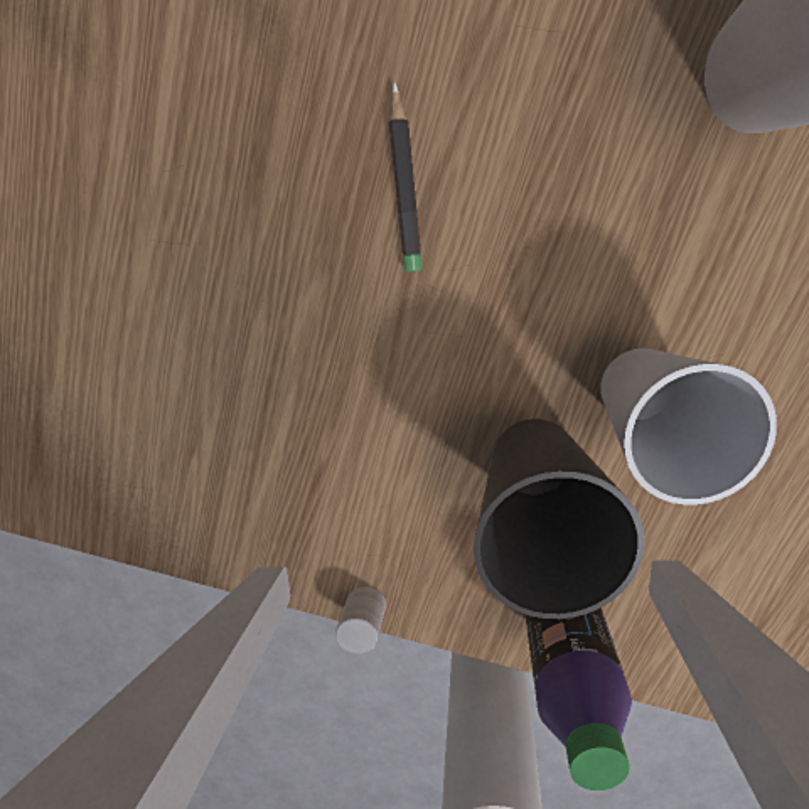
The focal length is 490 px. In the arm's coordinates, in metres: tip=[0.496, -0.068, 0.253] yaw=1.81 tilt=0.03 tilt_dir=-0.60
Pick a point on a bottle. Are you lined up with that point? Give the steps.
Bottle: at (582, 695)
Where the gripper would land: (474, 364)
Error right in the image ≈ 0.058 m
Error up in the image ≈ -0.160 m
Image right, in the arm's axes = (cos(yaw), sin(yaw)) = (cos(1.81), sin(1.81)) = (-0.237, 0.972)
Image up, in the arm's axes = (-sin(yaw), cos(yaw)) = (-0.972, -0.237)
Move = error right × image right + error up × image up = 0.058 × (-0.237, 0.972) + (-0.160) × (-0.972, -0.237) = (0.142, 0.094) m
Target = tip + move = (0.496, -0.068) + (0.142, 0.094) = (0.638, 0.026) m
Length of the move = √(0.142² + 0.094²) = 0.170 m
Lined up (within 0.02 m)? 0.170 ≥ 0.02, so no
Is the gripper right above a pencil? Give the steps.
Pencil: at (405, 184)
Where the gripper would land: (474, 364)
Error right in the image ≈ -0.038 m
Error up in the image ≈ 0.103 m
Image right, in the arm's axes = (cos(yaw), sin(yaw)) = (cos(1.81), sin(1.81)) = (-0.237, 0.972)
Image up, in the arm's axes = (-sin(yaw), cos(yaw)) = (-0.972, -0.237)
Move = error right × image right + error up × image up = -0.038 × (-0.237, 0.972) + 0.103 × (-0.972, -0.237) = (-0.091, -0.061) m
Target = tip + move = (0.496, -0.068) + (-0.091, -0.061) = (0.405, -0.129) m
Length of the move = √((-0.091)² + (-0.061)²) = 0.110 m
Lined up (within 0.02 m)? 0.110 ≥ 0.02, so no
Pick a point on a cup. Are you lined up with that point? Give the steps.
Cup: at (553, 526)
Where the gripper would land: (474, 364)
Error right in the image ≈ 0.047 m
Error up in the image ≈ -0.091 m
Image right, in the arm's axes = (cos(yaw), sin(yaw)) = (cos(1.81), sin(1.81)) = (-0.237, 0.972)
Image up, in the arm's axes = (-sin(yaw), cos(yaw)) = (-0.972, -0.237)
Move = error right × image right + error up × image up = 0.047 × (-0.237, 0.972) + (-0.091) × (-0.972, -0.237) = (0.077, 0.067) m
Target = tip + move = (0.496, -0.068) + (0.077, 0.067) = (0.573, -0.001) m
Length of the move = √(0.077² + 0.067²) = 0.102 m
Lined up (within 0.02 m)? 0.102 ≥ 0.02, so no
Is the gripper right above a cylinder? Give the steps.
Cylinder: at (361, 619)
Where the gripper would land: (474, 364)
Error right in the image ≈ -0.076 m
Error up in the image ≈ -0.165 m
Image right, in the arm's axes = (cos(yaw), sin(yaw)) = (cos(1.81), sin(1.81)) = (-0.237, 0.972)
Image up, in the arm's axes = (-sin(yaw), cos(yaw)) = (-0.972, -0.237)
Move = error right × image right + error up × image up = -0.076 × (-0.237, 0.972) + (-0.165) × (-0.972, -0.237) = (0.178, -0.035) m
Target = tip + move = (0.496, -0.068) + (0.178, -0.035) = (0.674, -0.103) m
Length of the move = √(0.178² + (-0.035)²) = 0.181 m
Lined up (within 0.02 m)? 0.181 ≥ 0.02, so no
